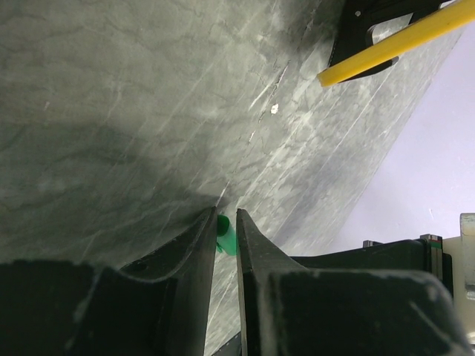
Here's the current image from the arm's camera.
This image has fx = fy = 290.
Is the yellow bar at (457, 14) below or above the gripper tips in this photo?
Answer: above
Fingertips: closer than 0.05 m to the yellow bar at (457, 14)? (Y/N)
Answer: N
